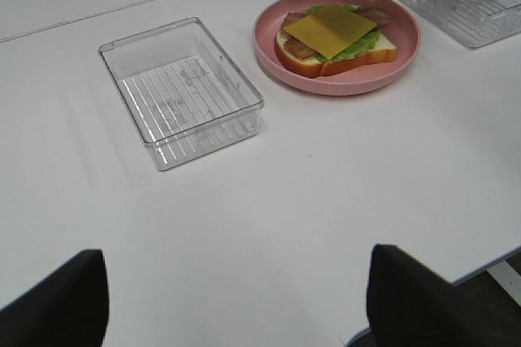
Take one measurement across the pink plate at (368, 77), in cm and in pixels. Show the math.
Real size ≈ 20.4 cm
Edge pixels: (255, 42), (420, 42)
Size in pixels = 420 - 255 = 165 px
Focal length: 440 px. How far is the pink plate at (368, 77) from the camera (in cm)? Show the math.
Depth = focal length * real size / size in pixels = 440 * 20.4 / 165 = 54.4 cm
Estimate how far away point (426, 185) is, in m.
0.44
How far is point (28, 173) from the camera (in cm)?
47.9
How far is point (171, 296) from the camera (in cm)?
38.0
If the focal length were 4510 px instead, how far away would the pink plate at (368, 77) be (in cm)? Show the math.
Depth = focal length * real size / size in pixels = 4510 * 20.4 / 165 = 557.6 cm
